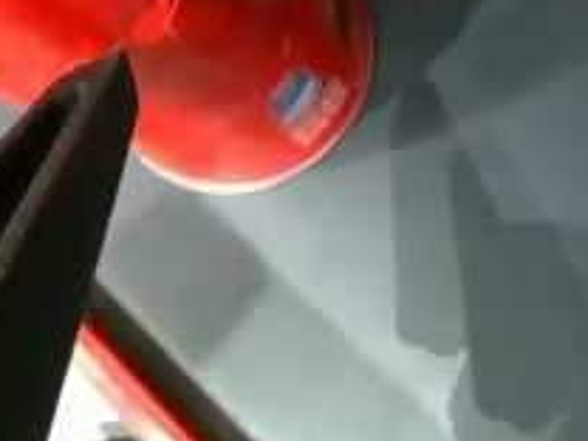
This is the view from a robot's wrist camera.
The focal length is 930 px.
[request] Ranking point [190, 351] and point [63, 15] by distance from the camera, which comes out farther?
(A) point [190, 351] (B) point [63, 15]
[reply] (A)
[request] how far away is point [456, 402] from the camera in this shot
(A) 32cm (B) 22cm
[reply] (B)
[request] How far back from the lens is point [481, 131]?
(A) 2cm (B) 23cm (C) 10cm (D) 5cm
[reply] (B)
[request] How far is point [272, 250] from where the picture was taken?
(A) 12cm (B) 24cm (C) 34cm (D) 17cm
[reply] (B)
